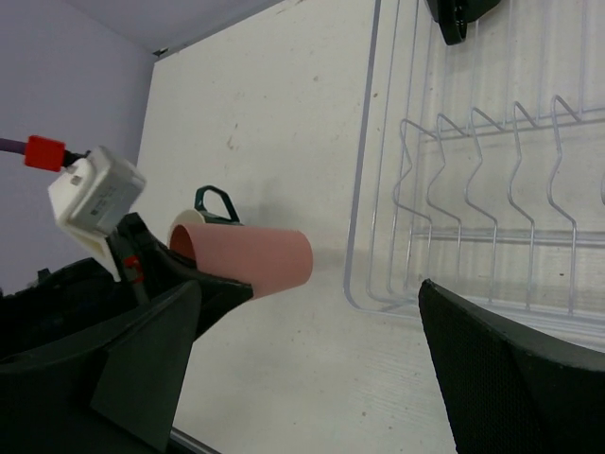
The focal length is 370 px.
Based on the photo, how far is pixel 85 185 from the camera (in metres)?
0.192

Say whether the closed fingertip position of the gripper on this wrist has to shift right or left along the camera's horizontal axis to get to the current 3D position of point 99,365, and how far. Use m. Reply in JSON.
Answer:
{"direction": "left", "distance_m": 0.041}

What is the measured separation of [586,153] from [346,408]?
0.347m

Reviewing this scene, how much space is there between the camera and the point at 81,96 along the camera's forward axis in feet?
2.445

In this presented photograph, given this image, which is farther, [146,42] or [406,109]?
[146,42]

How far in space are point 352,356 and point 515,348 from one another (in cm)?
35.9

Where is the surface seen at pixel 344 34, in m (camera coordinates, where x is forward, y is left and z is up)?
(0.509, -0.048, 0.273)

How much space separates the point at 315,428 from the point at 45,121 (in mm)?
722

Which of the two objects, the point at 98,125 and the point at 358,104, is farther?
the point at 98,125

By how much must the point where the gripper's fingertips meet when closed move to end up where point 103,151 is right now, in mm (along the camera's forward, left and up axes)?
(54, 112, 63)

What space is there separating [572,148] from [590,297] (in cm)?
13.2

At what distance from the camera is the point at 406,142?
16.81 inches

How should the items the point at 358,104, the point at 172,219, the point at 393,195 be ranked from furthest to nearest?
the point at 172,219
the point at 358,104
the point at 393,195

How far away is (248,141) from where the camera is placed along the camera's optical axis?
59.2cm

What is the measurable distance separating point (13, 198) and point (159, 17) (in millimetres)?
440

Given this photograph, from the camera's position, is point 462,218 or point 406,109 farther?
point 406,109

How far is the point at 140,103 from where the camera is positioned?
2.777 ft

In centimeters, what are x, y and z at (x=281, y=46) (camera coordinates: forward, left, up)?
(58.2, 4.5, 29.3)

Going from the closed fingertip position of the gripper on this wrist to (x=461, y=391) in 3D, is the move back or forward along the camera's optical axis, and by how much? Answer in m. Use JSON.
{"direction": "back", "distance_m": 0.040}

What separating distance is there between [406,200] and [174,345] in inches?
13.45

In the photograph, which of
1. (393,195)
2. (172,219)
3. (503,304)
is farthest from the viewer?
(172,219)

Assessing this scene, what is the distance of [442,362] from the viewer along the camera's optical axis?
0.406 ft

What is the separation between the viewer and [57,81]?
2.331 feet

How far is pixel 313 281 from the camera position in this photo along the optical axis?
472 millimetres

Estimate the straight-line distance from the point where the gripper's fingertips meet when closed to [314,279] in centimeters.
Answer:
32.5

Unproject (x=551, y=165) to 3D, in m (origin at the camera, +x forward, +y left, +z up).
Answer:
(0.336, -0.221, 0.062)

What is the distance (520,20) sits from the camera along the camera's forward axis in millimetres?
373
